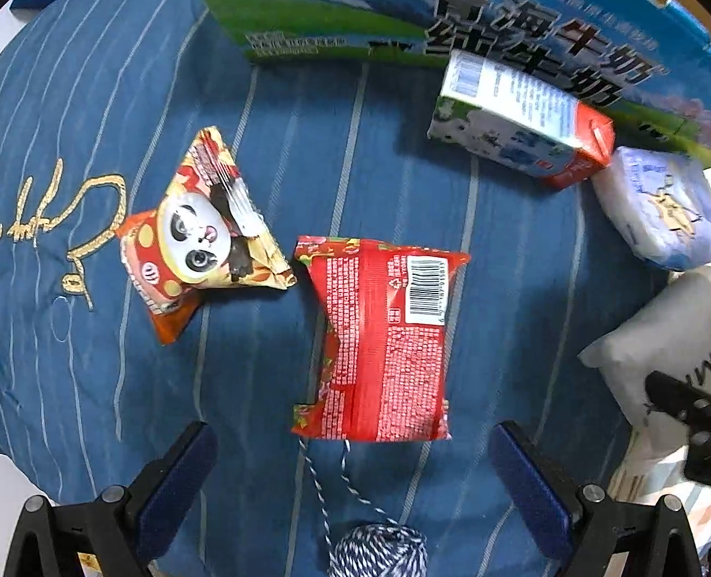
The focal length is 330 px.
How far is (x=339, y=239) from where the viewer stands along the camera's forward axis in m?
0.148

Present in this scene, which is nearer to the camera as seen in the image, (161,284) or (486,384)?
(161,284)

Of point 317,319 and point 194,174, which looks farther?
point 317,319

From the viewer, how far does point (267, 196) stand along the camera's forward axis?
0.155 m

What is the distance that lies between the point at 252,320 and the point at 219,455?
80 mm

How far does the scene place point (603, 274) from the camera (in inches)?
5.64

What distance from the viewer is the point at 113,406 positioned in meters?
0.161

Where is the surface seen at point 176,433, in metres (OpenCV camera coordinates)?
(-0.104, 0.081, 0.157)

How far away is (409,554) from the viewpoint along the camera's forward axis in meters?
0.133

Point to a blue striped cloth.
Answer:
[81,96]

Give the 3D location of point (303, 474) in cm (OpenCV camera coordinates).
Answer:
(-2.8, 9.7, 15.2)

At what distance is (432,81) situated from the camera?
5.89 inches

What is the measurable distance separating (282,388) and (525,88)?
179 mm

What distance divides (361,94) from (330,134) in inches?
1.14

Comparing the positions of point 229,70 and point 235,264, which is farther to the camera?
point 229,70

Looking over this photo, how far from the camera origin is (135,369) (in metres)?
0.160

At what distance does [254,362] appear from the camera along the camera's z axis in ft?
0.506

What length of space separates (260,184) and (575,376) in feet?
0.627
